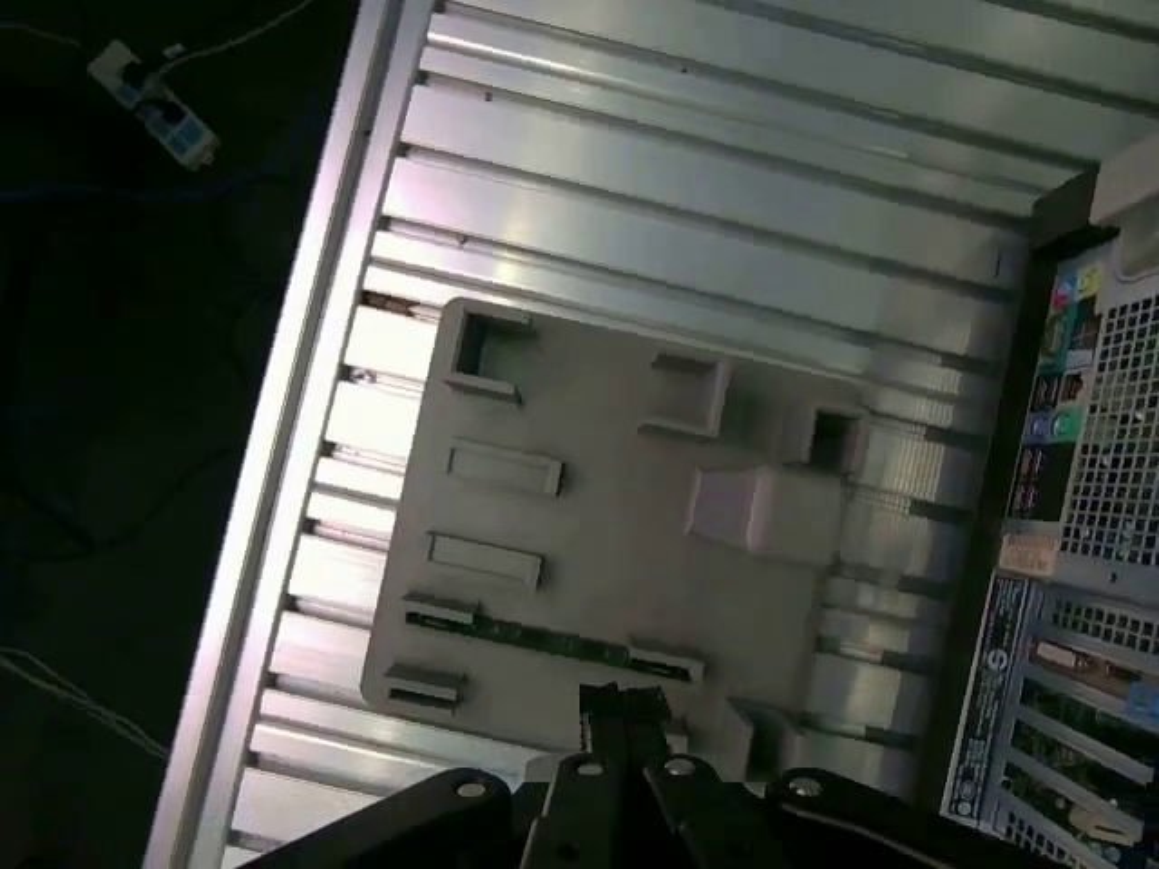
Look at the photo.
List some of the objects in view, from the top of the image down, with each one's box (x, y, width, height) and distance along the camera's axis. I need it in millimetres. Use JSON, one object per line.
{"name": "white power strip", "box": [89, 40, 132, 130], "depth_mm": 1149}
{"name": "gray plastic board", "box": [1000, 241, 159, 362], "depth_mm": 305}
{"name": "gray plastic board", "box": [362, 301, 500, 474], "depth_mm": 356}

